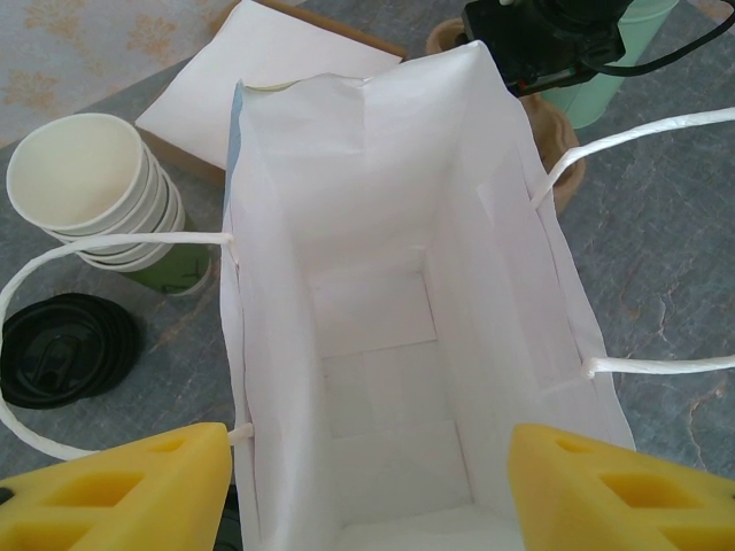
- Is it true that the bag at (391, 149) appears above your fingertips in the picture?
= yes
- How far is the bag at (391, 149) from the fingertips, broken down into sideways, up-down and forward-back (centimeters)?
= 1.1 right, 2.9 up and 17.2 forward
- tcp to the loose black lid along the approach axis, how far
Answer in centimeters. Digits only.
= 24.0
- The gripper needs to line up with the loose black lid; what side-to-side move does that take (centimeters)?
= 25.4 left
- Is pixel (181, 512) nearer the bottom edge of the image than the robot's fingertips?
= yes
